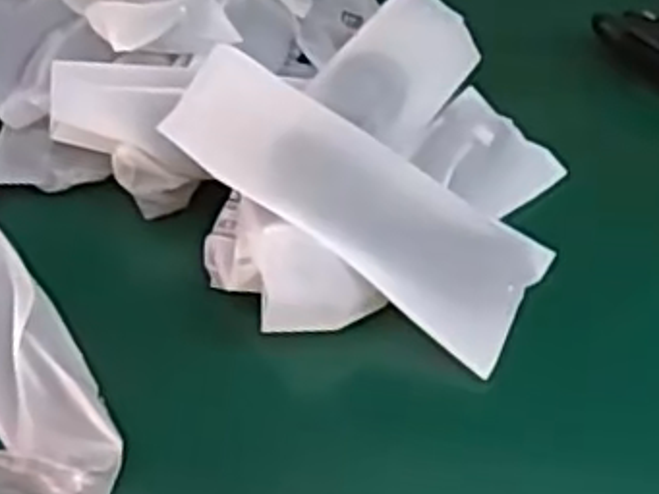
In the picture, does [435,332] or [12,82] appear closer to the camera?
[435,332]

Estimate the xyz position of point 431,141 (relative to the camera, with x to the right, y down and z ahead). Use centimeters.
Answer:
(4.4, -4.5, 48.2)

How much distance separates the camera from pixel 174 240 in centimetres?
50.8

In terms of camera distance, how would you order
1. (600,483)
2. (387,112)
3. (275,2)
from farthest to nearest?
(275,2)
(387,112)
(600,483)

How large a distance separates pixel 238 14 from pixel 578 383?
0.219 m

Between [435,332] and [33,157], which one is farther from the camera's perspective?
[33,157]

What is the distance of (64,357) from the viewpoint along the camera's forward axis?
0.452m

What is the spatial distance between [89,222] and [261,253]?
0.392 feet

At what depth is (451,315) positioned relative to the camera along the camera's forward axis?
44.2 cm

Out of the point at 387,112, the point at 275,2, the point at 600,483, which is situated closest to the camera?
the point at 600,483

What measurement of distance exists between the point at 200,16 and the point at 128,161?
0.072m

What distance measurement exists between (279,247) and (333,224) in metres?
0.025

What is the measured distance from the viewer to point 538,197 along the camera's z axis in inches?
18.74

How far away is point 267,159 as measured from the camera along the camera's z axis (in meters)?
0.443

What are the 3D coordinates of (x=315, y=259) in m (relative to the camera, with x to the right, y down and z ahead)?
(-0.005, 0.005, 0.433)

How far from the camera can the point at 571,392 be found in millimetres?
435

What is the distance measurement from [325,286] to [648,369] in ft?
0.421

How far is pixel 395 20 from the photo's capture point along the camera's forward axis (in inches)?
18.74

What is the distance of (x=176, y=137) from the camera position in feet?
1.452

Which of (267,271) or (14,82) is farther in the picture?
(14,82)

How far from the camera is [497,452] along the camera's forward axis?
0.435 m

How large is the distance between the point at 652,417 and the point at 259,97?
19.6cm

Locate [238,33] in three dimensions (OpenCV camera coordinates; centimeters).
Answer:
(-4.0, -9.5, 50.1)
